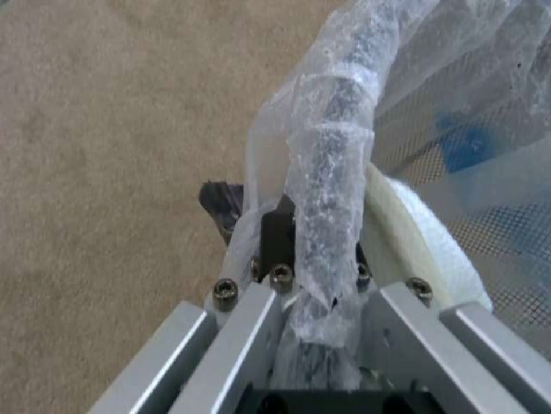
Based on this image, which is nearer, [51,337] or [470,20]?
[470,20]

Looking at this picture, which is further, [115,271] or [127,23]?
[127,23]

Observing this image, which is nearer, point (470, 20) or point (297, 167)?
point (297, 167)

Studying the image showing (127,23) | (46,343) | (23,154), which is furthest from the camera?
(127,23)

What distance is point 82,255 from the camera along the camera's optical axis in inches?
13.84

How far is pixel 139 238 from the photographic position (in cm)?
38.0

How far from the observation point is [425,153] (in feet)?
0.696

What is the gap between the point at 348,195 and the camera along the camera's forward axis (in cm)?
8.8

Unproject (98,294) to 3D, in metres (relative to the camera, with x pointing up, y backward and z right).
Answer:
(-0.078, -0.341, -0.219)

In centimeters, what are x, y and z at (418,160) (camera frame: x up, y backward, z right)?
(2.8, -21.7, 11.0)

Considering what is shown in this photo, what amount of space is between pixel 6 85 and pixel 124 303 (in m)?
0.322

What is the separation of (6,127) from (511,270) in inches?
23.45

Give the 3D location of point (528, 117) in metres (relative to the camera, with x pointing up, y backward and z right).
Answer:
(0.044, -0.176, 0.160)

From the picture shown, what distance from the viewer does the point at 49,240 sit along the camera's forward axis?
13.69 inches

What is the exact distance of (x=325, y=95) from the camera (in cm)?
9.3

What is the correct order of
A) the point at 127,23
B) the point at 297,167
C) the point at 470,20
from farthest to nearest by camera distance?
1. the point at 127,23
2. the point at 470,20
3. the point at 297,167

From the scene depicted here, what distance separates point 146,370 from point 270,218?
2.36 inches

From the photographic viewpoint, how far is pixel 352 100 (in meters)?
0.092

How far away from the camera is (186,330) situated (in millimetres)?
76

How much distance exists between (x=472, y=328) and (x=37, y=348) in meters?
0.401

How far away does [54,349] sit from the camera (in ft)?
1.010

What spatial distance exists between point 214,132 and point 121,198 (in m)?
0.169

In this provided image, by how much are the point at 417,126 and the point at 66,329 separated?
390 millimetres
